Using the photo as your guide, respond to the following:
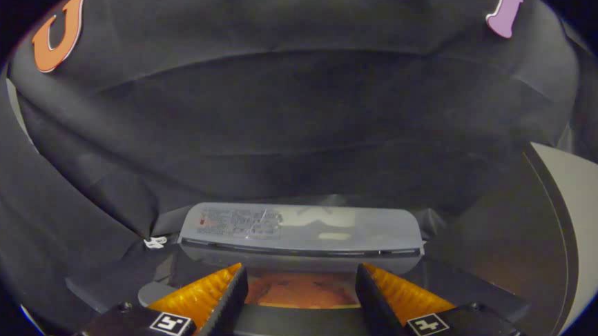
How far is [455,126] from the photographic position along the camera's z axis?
0.34m

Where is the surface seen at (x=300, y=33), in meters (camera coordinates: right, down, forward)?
(0.000, -0.213, 0.250)

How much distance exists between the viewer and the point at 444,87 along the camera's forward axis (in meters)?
0.30

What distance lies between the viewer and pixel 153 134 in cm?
35.6

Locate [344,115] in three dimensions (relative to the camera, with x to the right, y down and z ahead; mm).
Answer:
(73, -98, 347)

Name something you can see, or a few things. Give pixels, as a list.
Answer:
- washing machine (300, 327)

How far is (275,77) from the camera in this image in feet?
1.01

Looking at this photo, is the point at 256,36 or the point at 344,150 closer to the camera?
the point at 256,36

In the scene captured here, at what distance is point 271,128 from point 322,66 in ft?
0.47

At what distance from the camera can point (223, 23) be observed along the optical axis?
0.752 feet

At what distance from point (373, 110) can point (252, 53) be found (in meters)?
0.21

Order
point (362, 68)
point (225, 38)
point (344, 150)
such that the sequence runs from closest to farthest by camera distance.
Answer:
point (225, 38) → point (362, 68) → point (344, 150)

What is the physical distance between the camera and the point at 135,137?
352 mm

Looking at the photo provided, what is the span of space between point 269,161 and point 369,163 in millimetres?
183

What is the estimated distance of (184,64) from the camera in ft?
0.92

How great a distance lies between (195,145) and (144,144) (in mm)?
121

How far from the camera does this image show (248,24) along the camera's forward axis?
0.23 m

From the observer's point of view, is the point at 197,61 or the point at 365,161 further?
the point at 365,161
